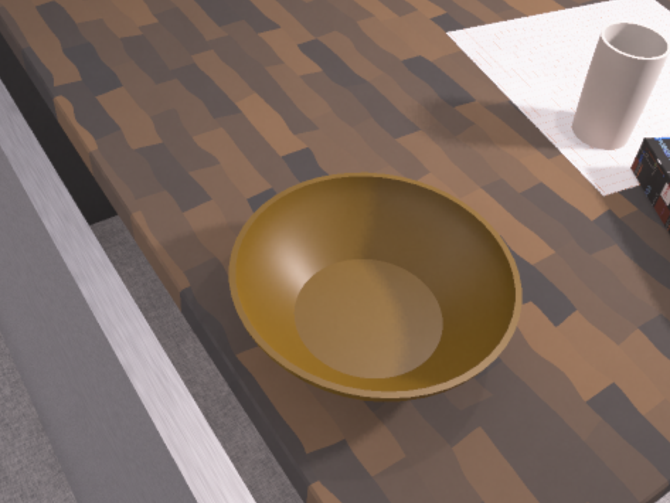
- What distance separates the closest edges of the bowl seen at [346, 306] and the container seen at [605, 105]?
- Approximately 8.1 in
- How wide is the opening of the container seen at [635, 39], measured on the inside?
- Approximately 2.2 in
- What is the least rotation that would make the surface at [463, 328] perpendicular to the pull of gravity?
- Approximately 42°
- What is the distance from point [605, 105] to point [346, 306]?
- Approximately 12.6 in
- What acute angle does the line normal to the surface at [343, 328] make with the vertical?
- Approximately 0°
